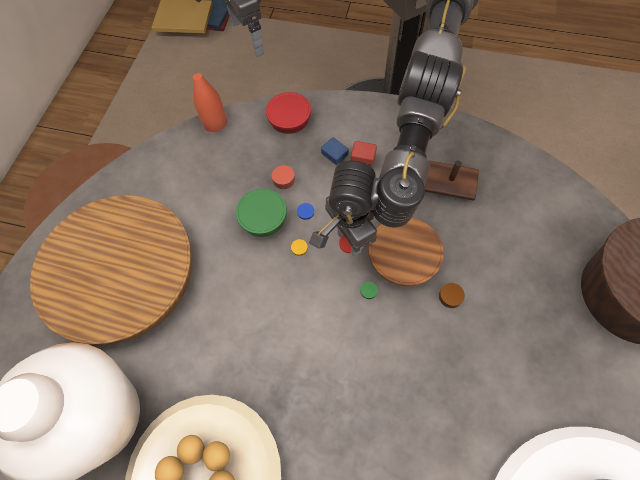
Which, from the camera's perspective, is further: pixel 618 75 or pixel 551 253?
pixel 618 75

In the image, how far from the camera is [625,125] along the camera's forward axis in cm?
210.1

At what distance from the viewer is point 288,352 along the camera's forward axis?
100.4 centimetres

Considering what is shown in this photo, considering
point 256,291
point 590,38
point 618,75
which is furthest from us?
point 590,38

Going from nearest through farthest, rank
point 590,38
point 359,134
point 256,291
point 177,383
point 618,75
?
1. point 177,383
2. point 256,291
3. point 359,134
4. point 618,75
5. point 590,38

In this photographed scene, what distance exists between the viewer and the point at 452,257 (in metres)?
1.09

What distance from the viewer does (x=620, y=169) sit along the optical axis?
2003 millimetres

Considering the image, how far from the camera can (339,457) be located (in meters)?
0.91

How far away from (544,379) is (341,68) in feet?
5.94

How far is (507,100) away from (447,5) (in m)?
1.46

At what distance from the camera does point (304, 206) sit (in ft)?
3.77

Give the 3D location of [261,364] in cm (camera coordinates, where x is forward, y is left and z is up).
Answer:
(99.5, 12.8, -27.2)

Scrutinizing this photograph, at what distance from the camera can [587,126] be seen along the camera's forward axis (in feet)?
6.91

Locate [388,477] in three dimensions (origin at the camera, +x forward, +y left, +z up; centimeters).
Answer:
(89.5, -13.5, -46.7)

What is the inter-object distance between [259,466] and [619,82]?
2384 mm

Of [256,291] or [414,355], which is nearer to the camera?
[414,355]

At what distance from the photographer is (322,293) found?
1.06 m

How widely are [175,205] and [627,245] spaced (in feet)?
3.41

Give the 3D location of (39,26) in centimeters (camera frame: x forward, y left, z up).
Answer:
(214.0, 131.7, 100.3)

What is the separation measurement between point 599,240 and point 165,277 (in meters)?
1.02

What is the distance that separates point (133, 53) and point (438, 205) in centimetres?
203.4

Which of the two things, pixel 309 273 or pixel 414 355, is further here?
pixel 309 273

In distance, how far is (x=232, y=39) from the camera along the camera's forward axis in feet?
7.92
